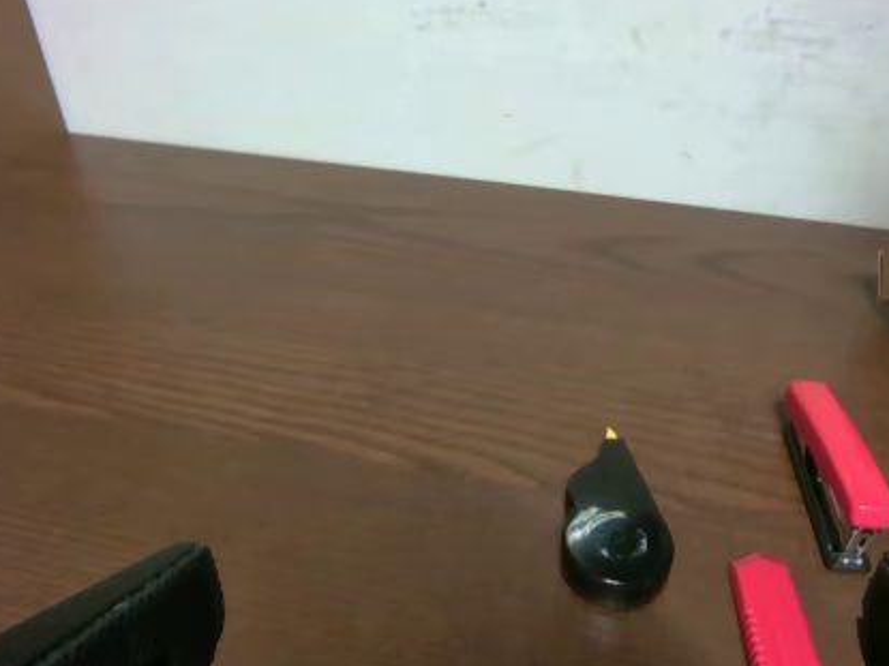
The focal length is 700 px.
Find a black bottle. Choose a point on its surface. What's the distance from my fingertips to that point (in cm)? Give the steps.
Where the fingertips would meet: at (530, 585), depth ~ 9.5 cm
Black bottle: at (615, 538), depth ~ 27.8 cm
Forward = object depth - fingertip depth = 27.8 - 9.5 = 18.3 cm
Right of the fingertips ~ 3.2 cm
Down from the fingertips ~ 4.6 cm
Total distance = sqrt(forward**2 + right**2 + down**2) = sqrt(18.3**2 + 3.2**2 + 4.6**2) = 19.1 cm
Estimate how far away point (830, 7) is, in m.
0.506
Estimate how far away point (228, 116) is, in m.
0.633
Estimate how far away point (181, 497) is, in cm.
31.0
